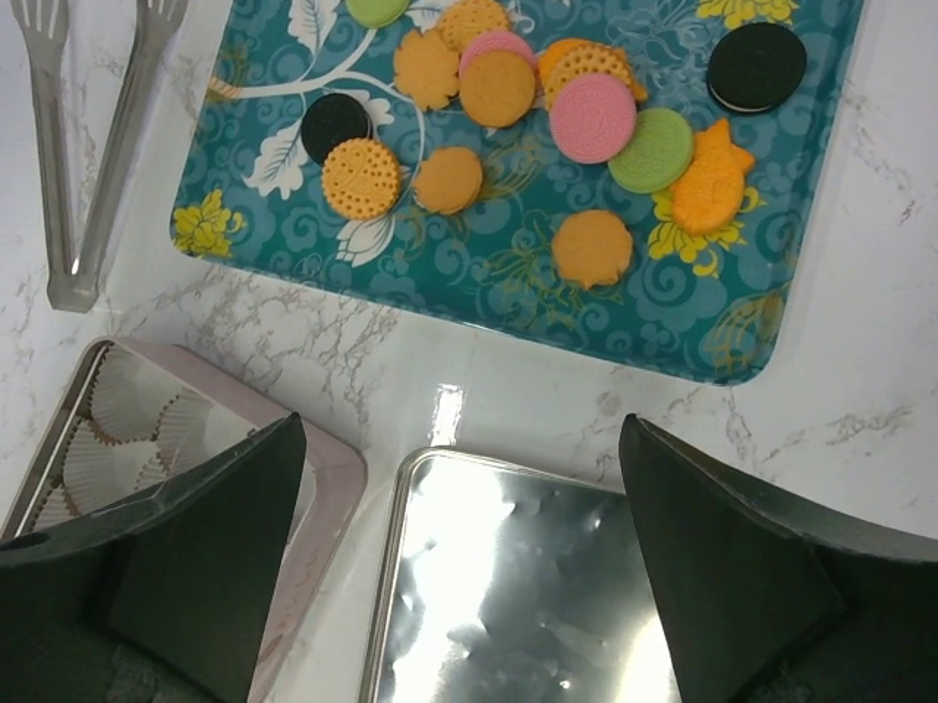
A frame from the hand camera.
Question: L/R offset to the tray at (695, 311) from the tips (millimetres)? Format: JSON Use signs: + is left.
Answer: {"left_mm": -123}

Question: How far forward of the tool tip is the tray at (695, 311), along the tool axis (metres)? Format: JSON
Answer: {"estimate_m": 0.13}

